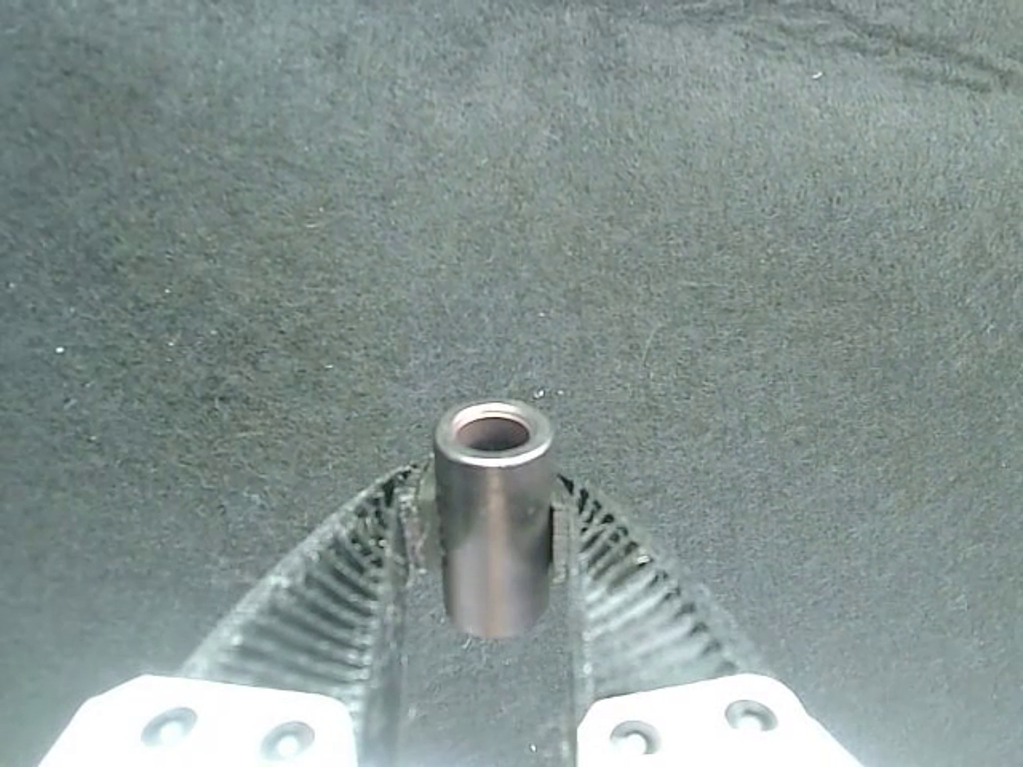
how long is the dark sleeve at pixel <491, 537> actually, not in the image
approx. 4.0 cm

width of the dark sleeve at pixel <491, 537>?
approx. 1.8 cm

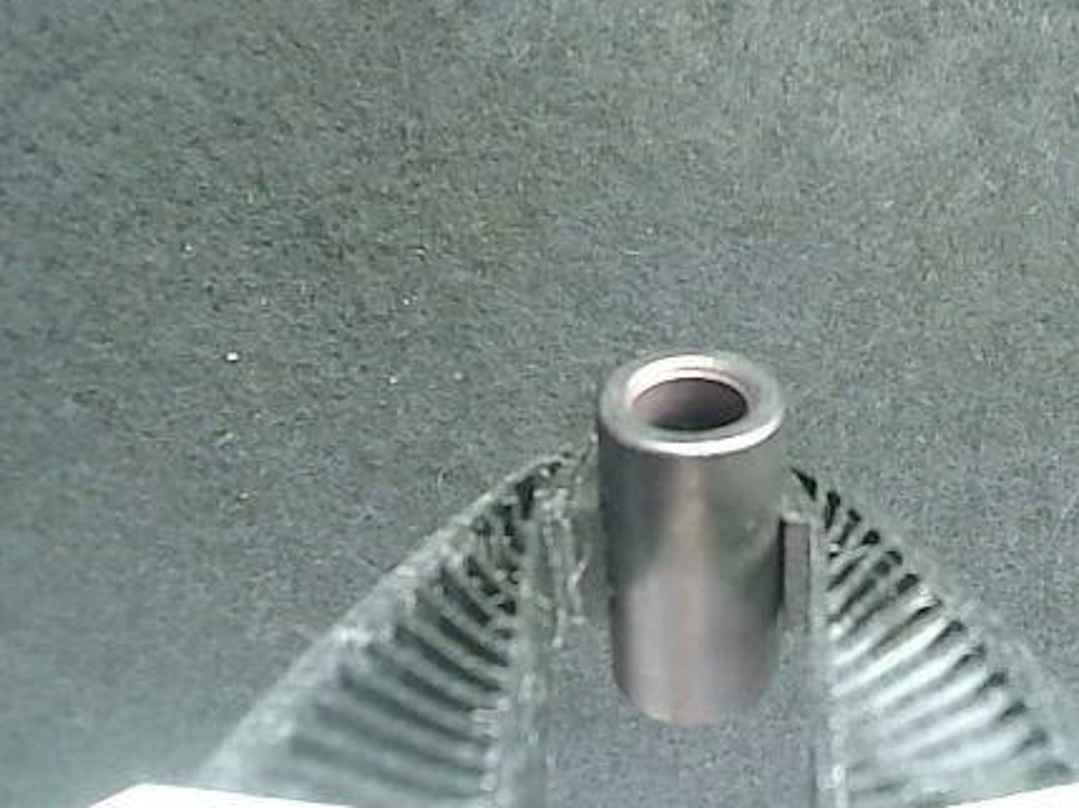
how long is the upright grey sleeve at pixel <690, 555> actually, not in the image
approx. 4.1 cm

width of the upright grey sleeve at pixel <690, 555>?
approx. 1.8 cm

